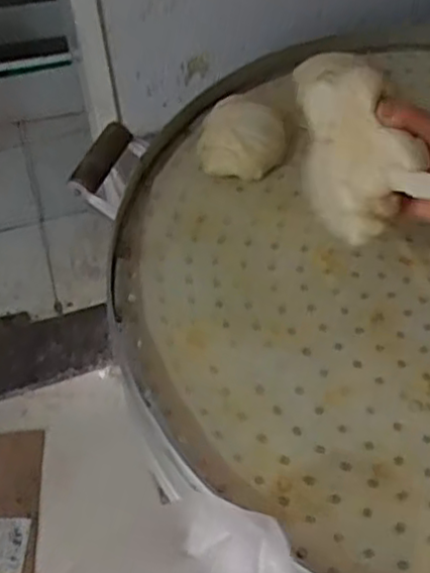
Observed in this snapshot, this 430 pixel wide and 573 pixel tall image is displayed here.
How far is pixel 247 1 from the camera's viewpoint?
1.007 metres

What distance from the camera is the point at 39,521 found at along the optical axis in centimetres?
138.9

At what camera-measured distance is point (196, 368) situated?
0.636 metres

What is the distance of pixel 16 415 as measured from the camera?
1.501 m

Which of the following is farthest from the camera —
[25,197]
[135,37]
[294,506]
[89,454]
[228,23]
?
[25,197]

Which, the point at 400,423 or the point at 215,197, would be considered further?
the point at 215,197

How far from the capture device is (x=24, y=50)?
6.333 ft

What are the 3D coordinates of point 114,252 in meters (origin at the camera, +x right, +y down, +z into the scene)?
(-0.099, -0.034, 0.720)

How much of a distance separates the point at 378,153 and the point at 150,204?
31.0 centimetres

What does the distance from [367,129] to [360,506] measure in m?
0.287

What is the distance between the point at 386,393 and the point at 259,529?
8.35 inches

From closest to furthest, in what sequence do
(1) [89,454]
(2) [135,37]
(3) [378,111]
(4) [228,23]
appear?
(3) [378,111] < (2) [135,37] < (4) [228,23] < (1) [89,454]

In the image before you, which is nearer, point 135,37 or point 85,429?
point 135,37

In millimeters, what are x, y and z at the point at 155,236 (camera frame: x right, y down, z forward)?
(-61, -52, 756)

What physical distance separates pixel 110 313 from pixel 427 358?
0.286 metres

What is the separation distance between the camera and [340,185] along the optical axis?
562 millimetres

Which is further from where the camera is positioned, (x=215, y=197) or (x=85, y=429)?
(x=85, y=429)

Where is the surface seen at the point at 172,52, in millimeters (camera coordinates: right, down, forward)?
(-53, -289, 883)

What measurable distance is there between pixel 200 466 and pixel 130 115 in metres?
0.502

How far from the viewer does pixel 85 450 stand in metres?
1.457

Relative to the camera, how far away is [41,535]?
4.472 ft

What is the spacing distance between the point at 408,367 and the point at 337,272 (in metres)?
0.115

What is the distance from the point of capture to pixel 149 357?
64.0 cm
